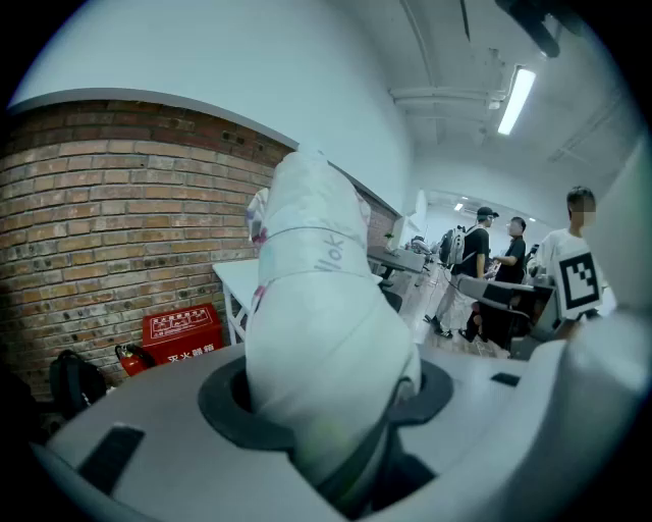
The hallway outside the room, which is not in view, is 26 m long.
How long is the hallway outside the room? 26 m
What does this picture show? A fisheye view of a white-walled room with a brick wall section, a fabric-covered object in the foreground, a red box on the left, and several people standing on the right.
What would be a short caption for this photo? People in a room with a brick wall
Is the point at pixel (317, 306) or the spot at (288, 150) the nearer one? point at pixel (317, 306)
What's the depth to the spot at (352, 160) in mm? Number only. 1100
